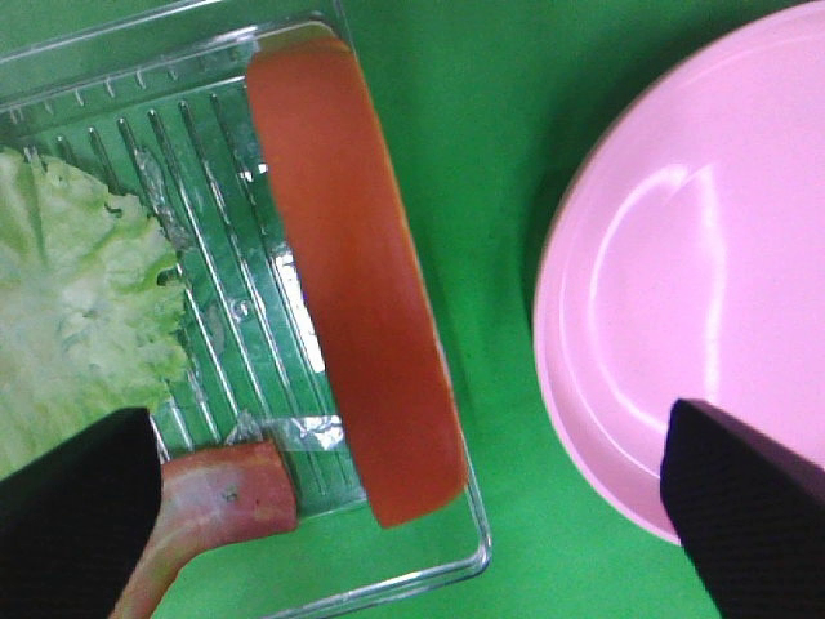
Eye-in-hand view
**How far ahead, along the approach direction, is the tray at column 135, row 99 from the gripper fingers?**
Close to 12.5 cm.

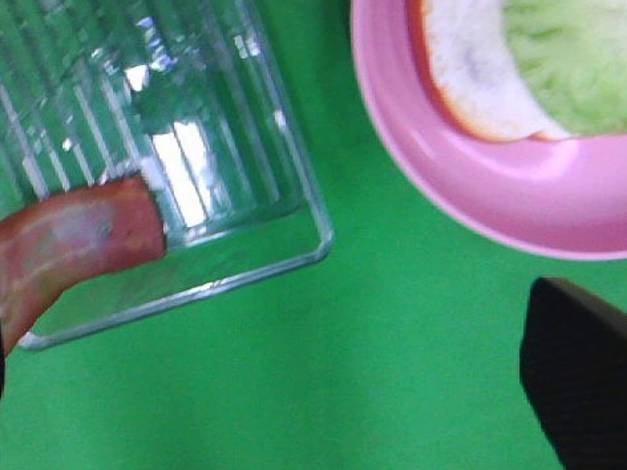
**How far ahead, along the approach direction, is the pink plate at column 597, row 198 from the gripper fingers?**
Close to 17.0 cm.

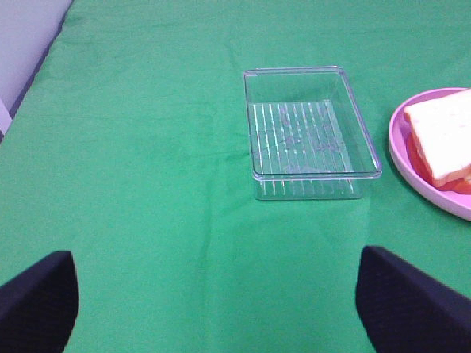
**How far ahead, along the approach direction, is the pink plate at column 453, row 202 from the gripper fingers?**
Close to 26.0 cm.

